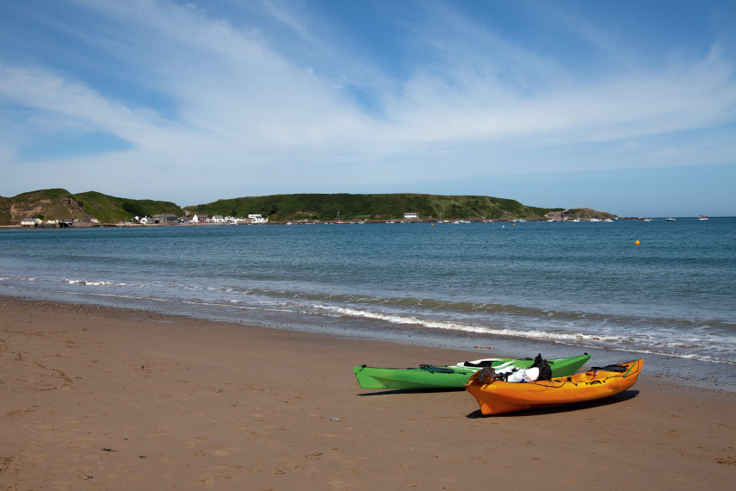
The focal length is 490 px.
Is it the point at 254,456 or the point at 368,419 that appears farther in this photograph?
the point at 368,419

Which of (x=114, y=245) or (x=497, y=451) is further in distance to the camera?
(x=114, y=245)

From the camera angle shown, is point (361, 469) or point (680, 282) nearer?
point (361, 469)

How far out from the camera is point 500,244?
62906mm

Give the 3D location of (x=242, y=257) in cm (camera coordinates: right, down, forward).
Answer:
(-1125, 112, 4409)

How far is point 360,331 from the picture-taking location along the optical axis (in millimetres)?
14234

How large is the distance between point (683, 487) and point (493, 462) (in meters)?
1.88

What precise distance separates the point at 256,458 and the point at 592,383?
537cm

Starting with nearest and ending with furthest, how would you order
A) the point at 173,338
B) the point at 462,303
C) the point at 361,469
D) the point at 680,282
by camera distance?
1. the point at 361,469
2. the point at 173,338
3. the point at 462,303
4. the point at 680,282

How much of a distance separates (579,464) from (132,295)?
68.4 ft

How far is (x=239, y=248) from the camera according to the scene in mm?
59906

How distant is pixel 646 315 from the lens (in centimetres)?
1579

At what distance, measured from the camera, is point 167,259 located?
42500mm

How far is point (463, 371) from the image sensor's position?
865cm

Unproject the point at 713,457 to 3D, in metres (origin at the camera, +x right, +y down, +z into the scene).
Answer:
(4.05, 2.49, 5.78)

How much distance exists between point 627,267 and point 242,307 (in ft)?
81.3

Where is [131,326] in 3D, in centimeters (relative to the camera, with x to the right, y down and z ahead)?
(-686, 236, 1427)

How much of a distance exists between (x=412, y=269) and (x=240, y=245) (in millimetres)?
39755

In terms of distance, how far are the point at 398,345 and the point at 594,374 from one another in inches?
198

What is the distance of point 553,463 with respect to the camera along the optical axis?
219 inches

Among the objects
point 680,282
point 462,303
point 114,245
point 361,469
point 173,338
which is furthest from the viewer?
point 114,245

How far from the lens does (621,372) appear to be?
8211 mm

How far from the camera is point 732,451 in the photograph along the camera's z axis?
19.6 ft
